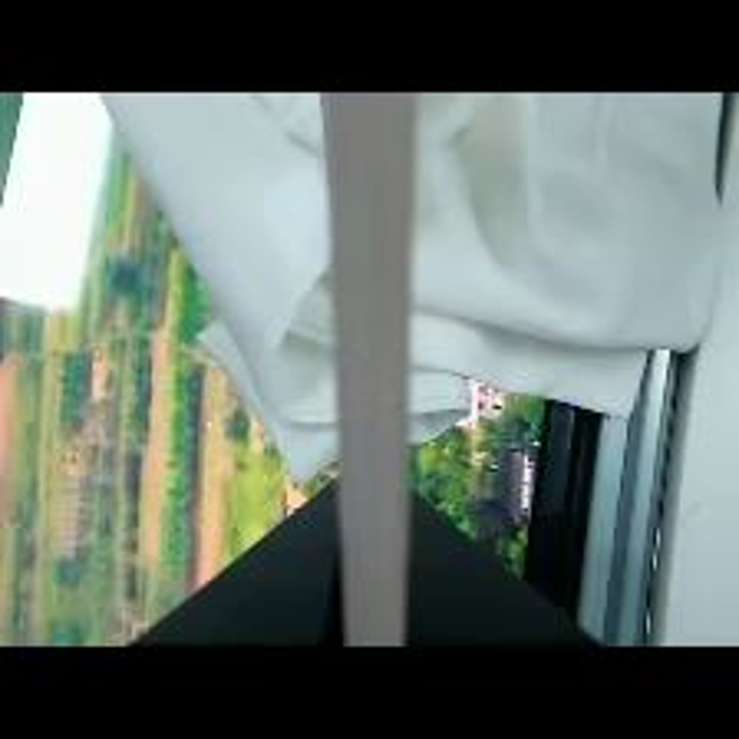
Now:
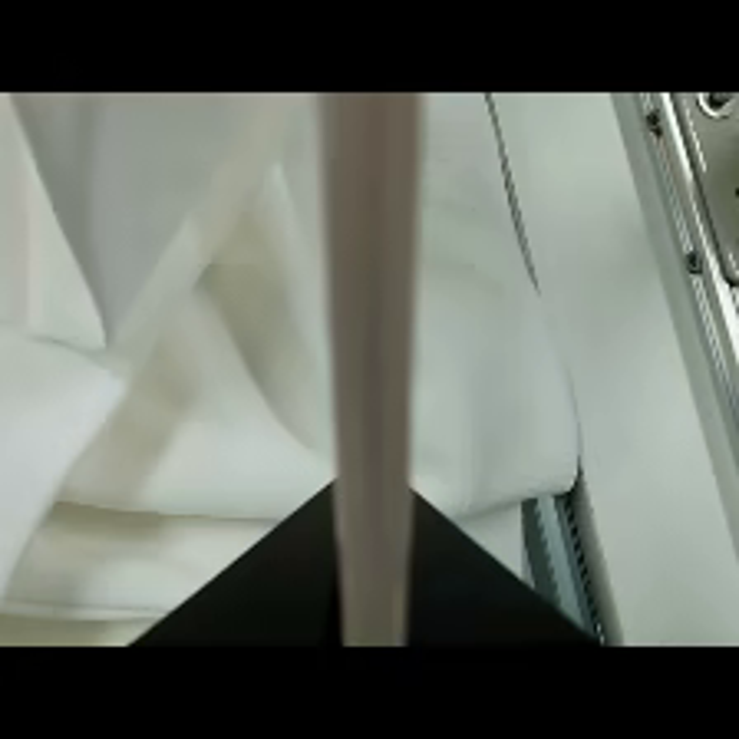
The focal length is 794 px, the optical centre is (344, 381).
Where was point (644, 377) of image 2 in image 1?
out of view
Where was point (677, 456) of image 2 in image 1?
out of view
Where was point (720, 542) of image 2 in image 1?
out of view
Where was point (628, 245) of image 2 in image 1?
out of view
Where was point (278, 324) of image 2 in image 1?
[515, 166]
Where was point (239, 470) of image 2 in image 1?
[455, 253]
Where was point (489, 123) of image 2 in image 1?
out of view
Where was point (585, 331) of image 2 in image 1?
out of view
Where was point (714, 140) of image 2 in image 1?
out of view
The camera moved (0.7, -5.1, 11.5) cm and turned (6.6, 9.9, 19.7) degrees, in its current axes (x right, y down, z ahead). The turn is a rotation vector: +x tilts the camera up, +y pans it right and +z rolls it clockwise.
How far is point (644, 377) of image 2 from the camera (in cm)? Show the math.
Match in image 1: out of view, so can't triangulate
Depth by eye ≈ 33.7 cm
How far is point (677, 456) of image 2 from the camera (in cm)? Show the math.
Match in image 1: out of view, so can't triangulate
Depth by eye ≈ 33.4 cm
